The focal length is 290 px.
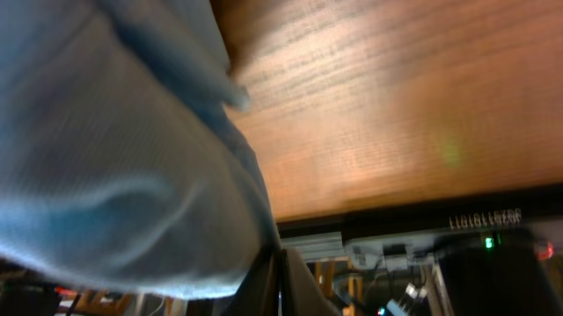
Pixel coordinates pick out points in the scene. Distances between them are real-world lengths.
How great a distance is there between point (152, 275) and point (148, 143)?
4.2 cm

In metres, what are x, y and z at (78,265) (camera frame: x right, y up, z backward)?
(-0.056, -0.030, -0.079)

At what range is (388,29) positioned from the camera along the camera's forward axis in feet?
0.381

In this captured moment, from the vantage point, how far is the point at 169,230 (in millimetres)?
89

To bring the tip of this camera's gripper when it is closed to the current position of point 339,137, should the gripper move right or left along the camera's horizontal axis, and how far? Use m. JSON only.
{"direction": "right", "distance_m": 0.036}

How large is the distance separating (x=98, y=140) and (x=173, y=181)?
2.3cm

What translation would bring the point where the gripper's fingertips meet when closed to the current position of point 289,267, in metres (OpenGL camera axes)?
(0.003, 0.006, 0.020)

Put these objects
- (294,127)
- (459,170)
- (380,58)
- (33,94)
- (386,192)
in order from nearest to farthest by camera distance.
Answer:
(33,94)
(380,58)
(294,127)
(459,170)
(386,192)

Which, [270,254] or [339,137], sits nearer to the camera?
[270,254]

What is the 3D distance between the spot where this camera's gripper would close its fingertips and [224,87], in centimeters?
7.1

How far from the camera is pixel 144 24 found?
0.092 meters

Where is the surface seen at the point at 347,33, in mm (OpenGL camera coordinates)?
(29, 51, -118)

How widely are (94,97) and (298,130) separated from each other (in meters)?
0.108

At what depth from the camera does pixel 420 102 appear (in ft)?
0.481

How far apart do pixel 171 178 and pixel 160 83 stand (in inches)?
1.37

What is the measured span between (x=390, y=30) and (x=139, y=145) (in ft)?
0.342

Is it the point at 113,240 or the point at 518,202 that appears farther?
the point at 518,202

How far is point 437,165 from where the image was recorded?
0.189 m

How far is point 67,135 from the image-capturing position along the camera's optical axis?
0.073m

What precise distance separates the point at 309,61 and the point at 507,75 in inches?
3.66

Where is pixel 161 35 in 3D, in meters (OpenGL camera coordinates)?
(-0.040, 0.041, -0.096)

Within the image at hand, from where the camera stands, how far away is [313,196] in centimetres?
22.5

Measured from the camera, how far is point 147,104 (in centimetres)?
8.6

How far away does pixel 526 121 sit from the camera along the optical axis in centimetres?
15.5

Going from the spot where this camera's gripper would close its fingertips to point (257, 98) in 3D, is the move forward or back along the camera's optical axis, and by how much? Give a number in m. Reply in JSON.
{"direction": "forward", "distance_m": 0.053}

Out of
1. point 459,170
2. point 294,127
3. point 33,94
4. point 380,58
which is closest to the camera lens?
point 33,94

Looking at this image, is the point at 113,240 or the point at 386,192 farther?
the point at 386,192
